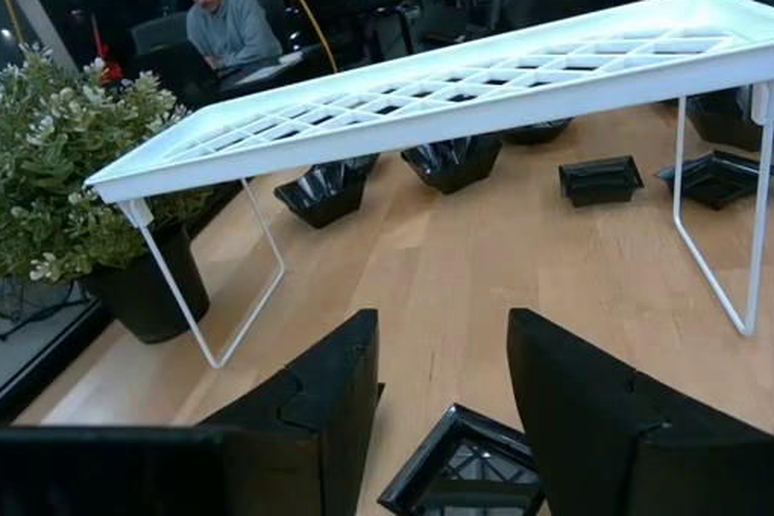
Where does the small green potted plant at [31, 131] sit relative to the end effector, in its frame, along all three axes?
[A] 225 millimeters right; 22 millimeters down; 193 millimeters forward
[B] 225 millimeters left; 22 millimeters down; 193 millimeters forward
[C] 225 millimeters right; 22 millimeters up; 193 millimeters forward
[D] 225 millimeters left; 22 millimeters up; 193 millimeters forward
D
